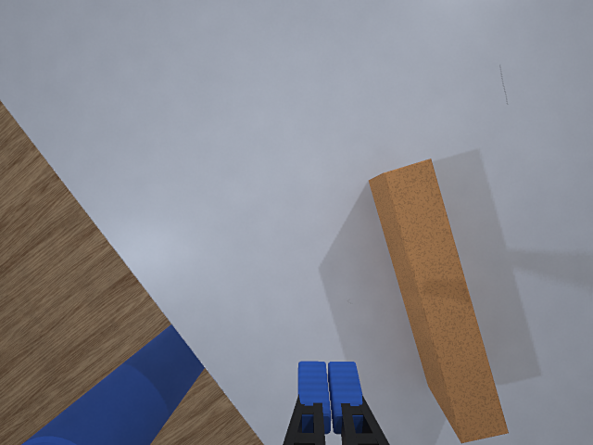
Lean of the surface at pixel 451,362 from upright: 90 deg
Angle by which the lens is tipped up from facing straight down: 6 deg
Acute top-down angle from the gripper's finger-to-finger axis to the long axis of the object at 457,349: 73 deg
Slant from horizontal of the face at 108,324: 0 deg
